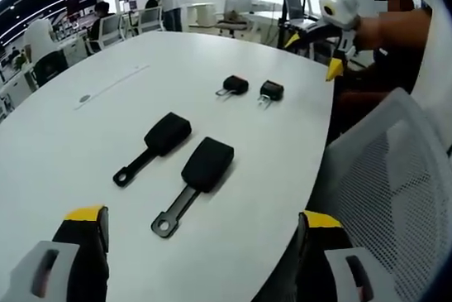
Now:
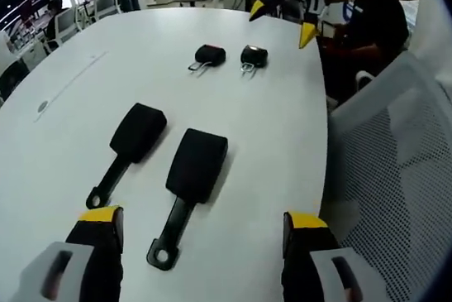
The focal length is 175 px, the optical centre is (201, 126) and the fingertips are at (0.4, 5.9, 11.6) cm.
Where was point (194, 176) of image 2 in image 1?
[204, 169]
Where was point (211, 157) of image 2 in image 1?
[219, 160]
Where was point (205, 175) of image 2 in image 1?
[212, 173]
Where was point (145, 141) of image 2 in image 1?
[171, 142]
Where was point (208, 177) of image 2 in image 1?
[214, 174]
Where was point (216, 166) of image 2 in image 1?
[222, 167]
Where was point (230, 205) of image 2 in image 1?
[228, 198]
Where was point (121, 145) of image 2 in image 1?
[152, 141]
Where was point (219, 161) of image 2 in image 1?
[225, 164]
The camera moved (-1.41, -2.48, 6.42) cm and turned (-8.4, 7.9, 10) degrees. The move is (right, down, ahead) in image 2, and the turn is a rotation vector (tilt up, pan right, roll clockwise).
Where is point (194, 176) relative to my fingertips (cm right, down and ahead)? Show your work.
Same point in image 1: (204, 169)
Lens distortion: small
With the camera's turn undone = (204, 169) rotated by (8.4, -7.9, -10) degrees = (185, 144)
Disparity in y = 144 - 176 = -32 px
Pixels from centre = 144 - 126 = 18 px
Depth = (focal length * move down - pixels from centre * move ahead) / disparity = (175 * (-2.48) - 18 * 6.42) / (-32) = (-434 - 115.56) / (-32) = -549.56 / (-32) = 17.2 cm
Right of the camera = (x - centre x) * depth / focal length = (194 - 201) * 17.2 / 175 = -0.7 cm
Down from the camera = (y - centre y) * depth / focal length = (176 - 126) * 17.2 / 175 = 4.9 cm
From the fingertips = (right, down, depth) - fingertips = (-0.7, 4.9, 17.2) - (0.4, 5.9, 11.6) = (-1.1, -1.0, 5.6) cm
Between the fingers? no
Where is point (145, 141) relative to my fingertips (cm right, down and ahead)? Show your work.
Same point in image 1: (171, 142)
Lens distortion: too large to triangulate
Depth by eye ≈ 20.9 cm
Right of the camera ≈ -7.0 cm
Down from the camera ≈ 1.8 cm
From the fingertips = (right, down, depth) - fingertips = (-7.0, 1.8, 20.9) - (0.4, 5.9, 11.6) = (-7.4, -4.1, 9.3) cm
Between the fingers? no
